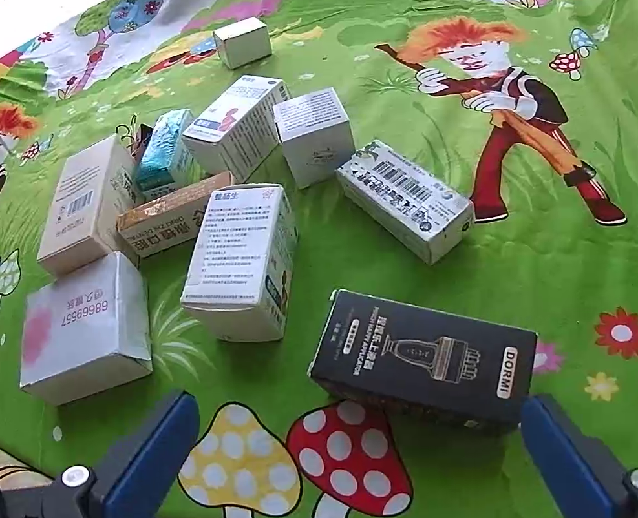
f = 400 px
Operator: distance from camera to point [222, 44]? Use cm.
Robot: roughly 32.8 cm
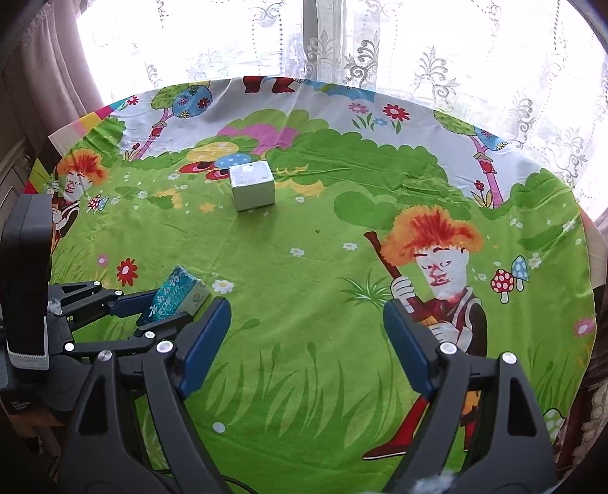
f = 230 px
Operator: distance from camera to point [203, 273]? Use cm.
Robot: roughly 20.6 cm
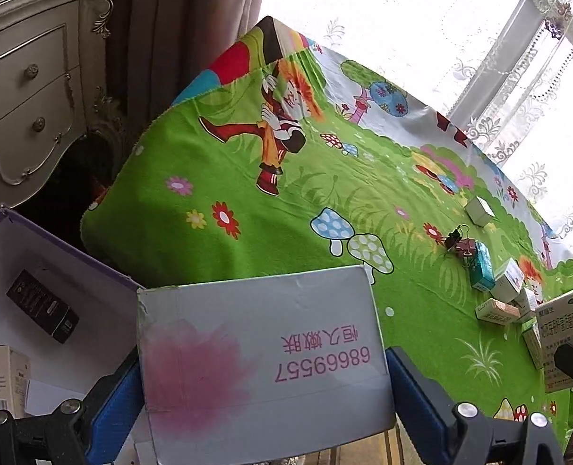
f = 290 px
Operator: distance from camera to point [304, 140]? Use cm.
Robot: roughly 40.1 cm
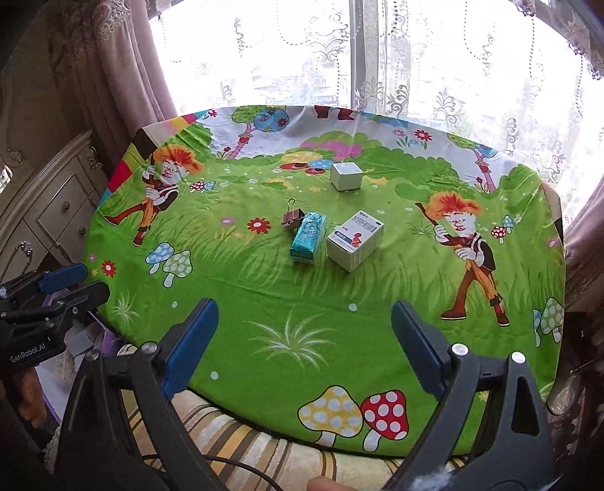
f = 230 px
Operator: distance from camera to point [220, 147]? Use cm.
Robot: roughly 53.6 cm
